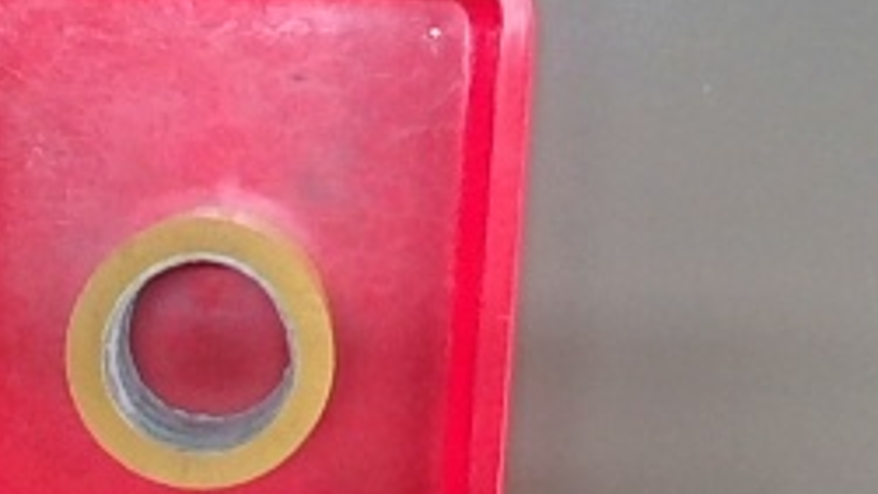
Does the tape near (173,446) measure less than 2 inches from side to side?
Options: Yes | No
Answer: No
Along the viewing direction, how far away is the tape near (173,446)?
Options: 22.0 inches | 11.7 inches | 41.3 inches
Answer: 22.0 inches
